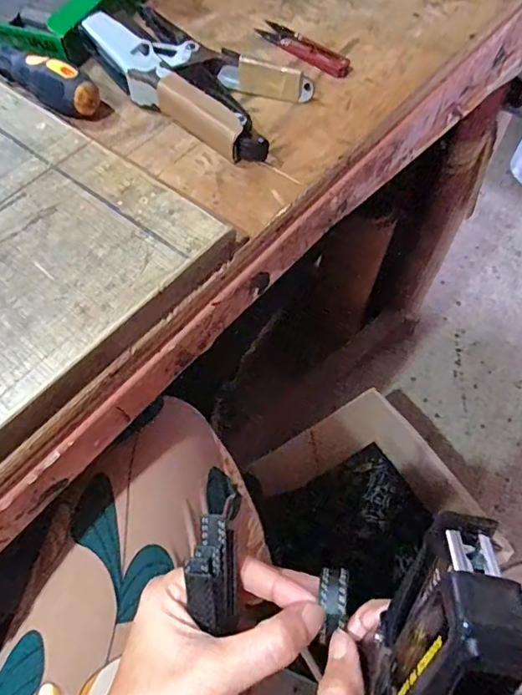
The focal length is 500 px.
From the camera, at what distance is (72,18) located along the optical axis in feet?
1.34

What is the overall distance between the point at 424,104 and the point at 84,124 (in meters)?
0.28

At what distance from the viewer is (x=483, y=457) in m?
1.06

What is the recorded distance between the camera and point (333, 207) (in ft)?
1.27

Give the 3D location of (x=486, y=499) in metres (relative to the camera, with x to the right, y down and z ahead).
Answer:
(0.462, 0.311, 1.028)

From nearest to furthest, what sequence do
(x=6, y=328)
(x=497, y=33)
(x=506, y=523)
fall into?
(x=6, y=328)
(x=497, y=33)
(x=506, y=523)

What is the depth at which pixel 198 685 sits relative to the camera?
0.694ft

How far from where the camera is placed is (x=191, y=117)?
364 millimetres

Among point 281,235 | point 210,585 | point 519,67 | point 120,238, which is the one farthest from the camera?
point 519,67

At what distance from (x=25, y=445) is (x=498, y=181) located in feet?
5.12

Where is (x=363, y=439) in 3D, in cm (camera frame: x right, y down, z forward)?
(19.5, 17.6, 95.6)

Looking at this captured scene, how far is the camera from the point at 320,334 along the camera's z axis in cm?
82.4

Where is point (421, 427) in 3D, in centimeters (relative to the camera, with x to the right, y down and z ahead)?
(34.3, 17.1, 107.5)

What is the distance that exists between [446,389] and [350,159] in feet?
2.88

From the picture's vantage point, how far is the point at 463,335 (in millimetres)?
1213

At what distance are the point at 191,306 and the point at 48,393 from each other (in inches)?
3.84

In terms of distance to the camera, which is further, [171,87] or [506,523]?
[506,523]

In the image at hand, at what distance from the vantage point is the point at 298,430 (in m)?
0.83

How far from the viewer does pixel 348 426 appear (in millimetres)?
884

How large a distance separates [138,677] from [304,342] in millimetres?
629

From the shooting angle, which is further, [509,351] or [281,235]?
[509,351]

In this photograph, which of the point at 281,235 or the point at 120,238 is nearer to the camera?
the point at 120,238

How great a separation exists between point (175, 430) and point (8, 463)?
162mm
